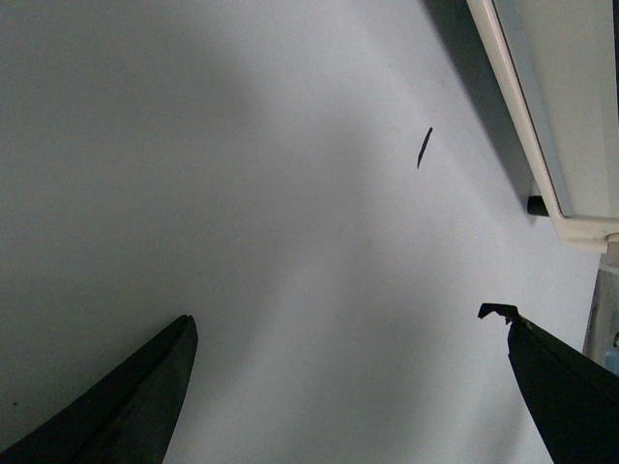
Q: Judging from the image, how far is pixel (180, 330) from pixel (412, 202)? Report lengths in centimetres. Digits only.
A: 12
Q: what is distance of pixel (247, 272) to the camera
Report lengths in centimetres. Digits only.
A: 11
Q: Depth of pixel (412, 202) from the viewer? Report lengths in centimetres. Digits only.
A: 17
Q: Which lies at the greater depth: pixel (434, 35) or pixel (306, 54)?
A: pixel (434, 35)
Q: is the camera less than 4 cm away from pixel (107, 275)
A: No.
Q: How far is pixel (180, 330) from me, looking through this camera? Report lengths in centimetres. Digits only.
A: 9
